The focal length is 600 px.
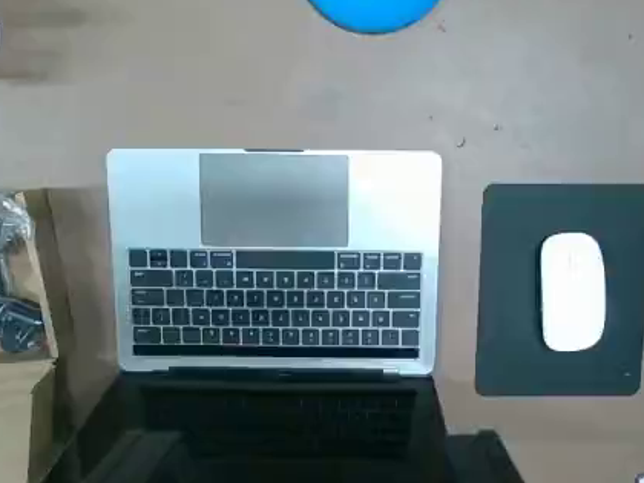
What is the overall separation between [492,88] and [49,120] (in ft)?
1.327

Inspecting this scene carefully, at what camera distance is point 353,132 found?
0.543 m

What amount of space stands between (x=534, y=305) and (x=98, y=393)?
0.435 meters

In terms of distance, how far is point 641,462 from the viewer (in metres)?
0.575

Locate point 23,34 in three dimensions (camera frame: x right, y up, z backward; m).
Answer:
(-0.266, 0.185, -0.546)

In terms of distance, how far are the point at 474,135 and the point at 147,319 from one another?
0.353 metres

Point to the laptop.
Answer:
(273, 270)

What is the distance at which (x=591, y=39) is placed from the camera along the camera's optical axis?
1.711ft

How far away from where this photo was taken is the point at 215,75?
1.779 feet

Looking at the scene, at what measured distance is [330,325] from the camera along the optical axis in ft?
1.857

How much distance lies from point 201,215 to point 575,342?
369mm

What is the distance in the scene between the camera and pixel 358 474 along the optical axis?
1.410 ft

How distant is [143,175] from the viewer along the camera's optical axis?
55.3cm

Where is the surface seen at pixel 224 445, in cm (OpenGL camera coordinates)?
(-7.7, -16.3, -47.2)

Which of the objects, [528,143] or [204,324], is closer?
[528,143]

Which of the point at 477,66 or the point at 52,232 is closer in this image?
the point at 477,66

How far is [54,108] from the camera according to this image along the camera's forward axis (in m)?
0.554

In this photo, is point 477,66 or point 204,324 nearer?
point 477,66
